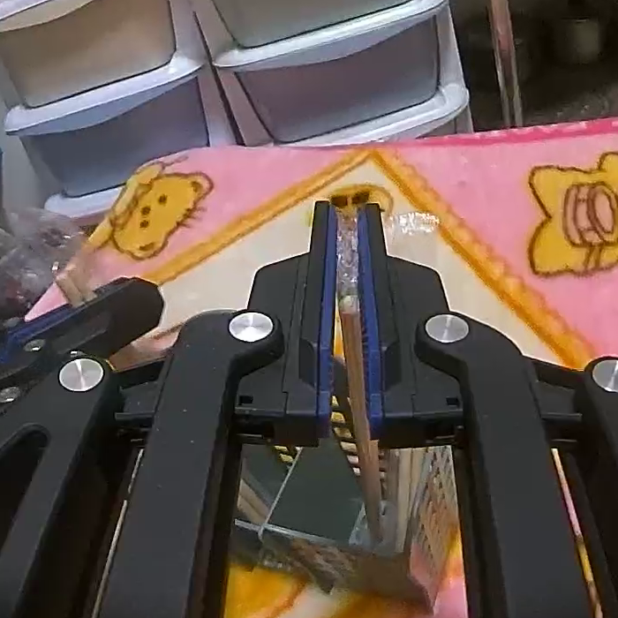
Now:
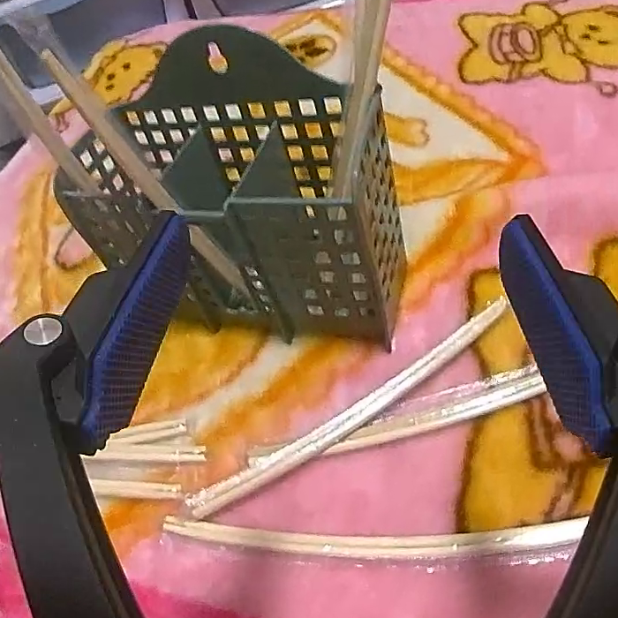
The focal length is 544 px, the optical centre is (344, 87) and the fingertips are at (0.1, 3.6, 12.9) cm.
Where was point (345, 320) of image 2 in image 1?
[386, 585]
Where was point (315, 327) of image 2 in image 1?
[355, 585]
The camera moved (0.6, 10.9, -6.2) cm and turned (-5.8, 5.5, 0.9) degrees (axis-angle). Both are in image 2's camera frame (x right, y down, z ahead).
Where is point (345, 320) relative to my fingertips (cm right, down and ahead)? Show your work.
Match in image 1: (386, 585)
Lens distortion: too large to triangulate
Estimated depth ≈ 26.8 cm
Right of the camera ≈ 0.1 cm
Down from the camera ≈ 12.3 cm
Offset = (right, down, depth) − fingertips = (0.1, 12.3, 26.8) − (0.1, 3.6, 12.9) = (0.0, 8.7, 13.9) cm
Between the fingers? no
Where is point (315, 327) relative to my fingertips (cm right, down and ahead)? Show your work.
Match in image 1: (355, 585)
Lens distortion: too large to triangulate
Estimated depth ≈ 27.8 cm
Right of the camera ≈ -1.6 cm
Down from the camera ≈ 13.2 cm
Offset = (right, down, depth) − fingertips = (-1.6, 13.2, 27.8) − (0.1, 3.6, 12.9) = (-1.7, 9.6, 14.9) cm
Between the fingers? no
